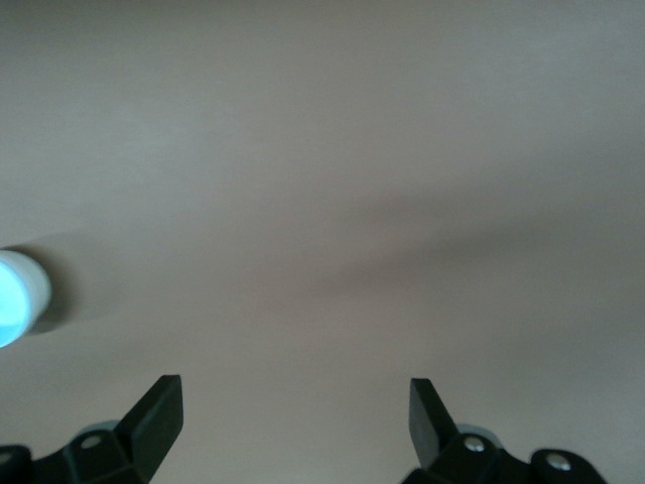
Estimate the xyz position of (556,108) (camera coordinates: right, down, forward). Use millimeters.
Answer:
(294, -171, 490)

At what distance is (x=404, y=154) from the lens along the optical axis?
0.495 meters

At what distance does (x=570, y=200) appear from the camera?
1.682ft

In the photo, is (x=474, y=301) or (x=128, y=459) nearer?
(x=128, y=459)

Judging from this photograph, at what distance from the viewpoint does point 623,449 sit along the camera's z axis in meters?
0.585

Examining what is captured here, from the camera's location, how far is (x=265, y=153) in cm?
49.0

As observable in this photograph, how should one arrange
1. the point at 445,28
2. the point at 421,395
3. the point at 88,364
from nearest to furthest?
1. the point at 421,395
2. the point at 445,28
3. the point at 88,364

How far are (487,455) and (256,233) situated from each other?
1.427 feet

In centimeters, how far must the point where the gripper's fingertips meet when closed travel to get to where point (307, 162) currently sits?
36.7

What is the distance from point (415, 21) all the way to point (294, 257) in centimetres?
32.6

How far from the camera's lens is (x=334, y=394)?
554 mm

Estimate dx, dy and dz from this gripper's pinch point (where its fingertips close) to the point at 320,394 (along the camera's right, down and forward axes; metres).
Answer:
(0.005, 0.155, 0.390)

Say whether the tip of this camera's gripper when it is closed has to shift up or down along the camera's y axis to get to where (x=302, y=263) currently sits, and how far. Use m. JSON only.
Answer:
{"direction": "up", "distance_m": 0.033}

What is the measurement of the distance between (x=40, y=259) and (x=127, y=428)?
503 mm

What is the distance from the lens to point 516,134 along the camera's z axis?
49.5cm

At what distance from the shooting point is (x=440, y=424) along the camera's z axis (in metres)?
0.115

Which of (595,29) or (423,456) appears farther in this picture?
(595,29)

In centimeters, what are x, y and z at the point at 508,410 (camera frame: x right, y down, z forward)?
(26.9, 24.5, 56.7)

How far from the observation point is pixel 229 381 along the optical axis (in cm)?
54.6

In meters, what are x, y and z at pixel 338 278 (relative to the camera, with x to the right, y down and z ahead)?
(0.017, 0.047, 0.522)

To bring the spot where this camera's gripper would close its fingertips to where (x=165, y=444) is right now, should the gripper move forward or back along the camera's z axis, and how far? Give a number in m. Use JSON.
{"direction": "back", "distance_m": 0.028}

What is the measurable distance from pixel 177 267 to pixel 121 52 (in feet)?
0.885

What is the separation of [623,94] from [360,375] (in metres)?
0.502

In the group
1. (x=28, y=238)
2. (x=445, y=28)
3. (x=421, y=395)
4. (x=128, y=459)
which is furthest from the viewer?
(x=28, y=238)

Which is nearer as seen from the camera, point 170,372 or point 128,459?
point 128,459

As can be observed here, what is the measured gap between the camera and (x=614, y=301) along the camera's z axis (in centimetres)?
54.0

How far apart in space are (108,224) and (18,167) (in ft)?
0.414
